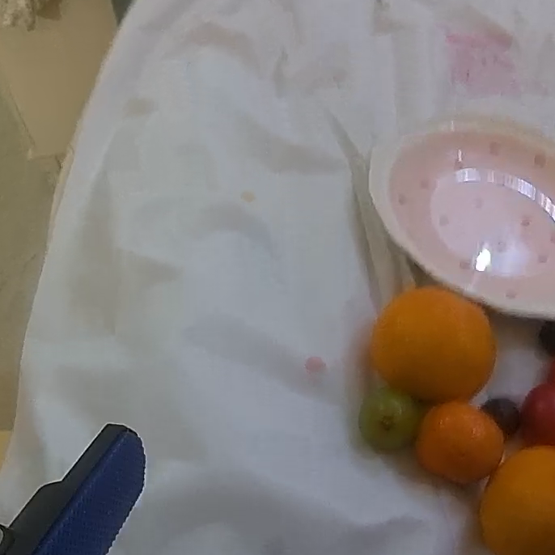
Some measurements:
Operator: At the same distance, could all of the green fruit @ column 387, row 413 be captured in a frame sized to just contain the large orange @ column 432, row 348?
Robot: yes
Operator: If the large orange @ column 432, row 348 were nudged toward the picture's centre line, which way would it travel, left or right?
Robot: left
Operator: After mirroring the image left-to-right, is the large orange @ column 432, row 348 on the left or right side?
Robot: left
